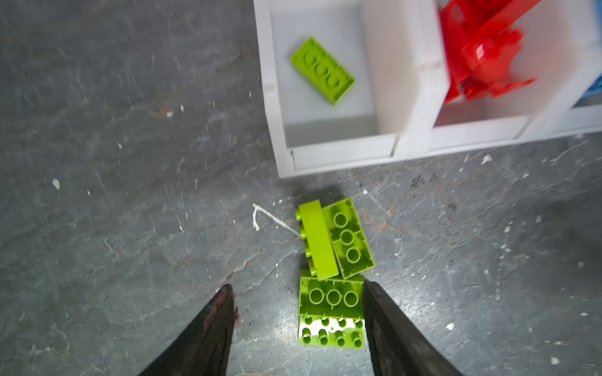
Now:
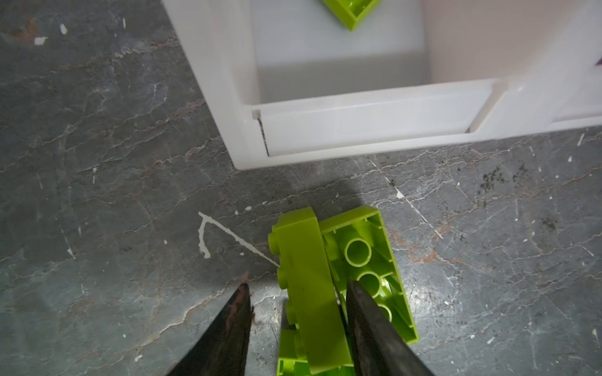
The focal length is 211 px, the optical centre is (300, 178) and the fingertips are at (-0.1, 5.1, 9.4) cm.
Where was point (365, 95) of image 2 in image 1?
[339, 143]
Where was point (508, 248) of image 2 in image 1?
[430, 221]
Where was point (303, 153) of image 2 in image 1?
[312, 169]
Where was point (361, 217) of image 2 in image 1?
[342, 201]
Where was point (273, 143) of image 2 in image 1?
[297, 165]
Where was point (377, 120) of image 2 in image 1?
[346, 153]
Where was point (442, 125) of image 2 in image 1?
[377, 154]
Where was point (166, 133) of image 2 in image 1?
[235, 161]
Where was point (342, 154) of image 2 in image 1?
[332, 169]
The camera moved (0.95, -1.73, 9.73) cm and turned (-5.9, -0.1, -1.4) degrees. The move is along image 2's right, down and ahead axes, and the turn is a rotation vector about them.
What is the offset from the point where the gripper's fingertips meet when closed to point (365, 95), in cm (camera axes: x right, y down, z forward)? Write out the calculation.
Match in image 1: (339, 143)
Lens distortion: small
Without the rotation = (339, 143) rotated by (5.9, 0.1, 1.4) degrees = (341, 121)
Parallax in y = 121 - 95 = 26 px
Pixels from centre = 121 - 178 = -57 px
Depth = (focal length · move down - pixels from centre · move ahead) / parallax = (211 · (-1.73) - (-57) · 9.73) / 26 = (-365.03 - (-554.61)) / 26 = 189.58 / 26 = 7.3 cm
Right of the camera ≈ 2.3 cm
Down from the camera ≈ -2.7 cm
Offset = (right, down, depth) - fingertips = (2.3, -2.7, 7.3) - (-0.1, 5.1, 9.4) = (2.4, -7.8, -2.1) cm
Between the fingers? no
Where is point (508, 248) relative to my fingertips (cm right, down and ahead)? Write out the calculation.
Match in image 1: (430, 221)
Lens distortion: small
Without the rotation = (430, 221) rotated by (5.9, 0.1, 1.4) degrees = (428, 202)
Parallax in x = 428 - 508 = -80 px
Pixels from centre = 428 - 300 = 128 px
Depth = (focal length · move right - pixels from centre · move ahead) / parallax = (211 · 0.95 - 128 · 9.73) / (-80) = (200.45 - 1245.44) / (-80) = -1044.99 / (-80) = 13.1 cm
Right of the camera ≈ 12.9 cm
Down from the camera ≈ 4.1 cm
Offset = (right, down, depth) - fingertips = (12.9, 4.1, 13.1) - (-0.1, 5.1, 9.4) = (13.0, -1.0, 3.7) cm
Between the fingers? no
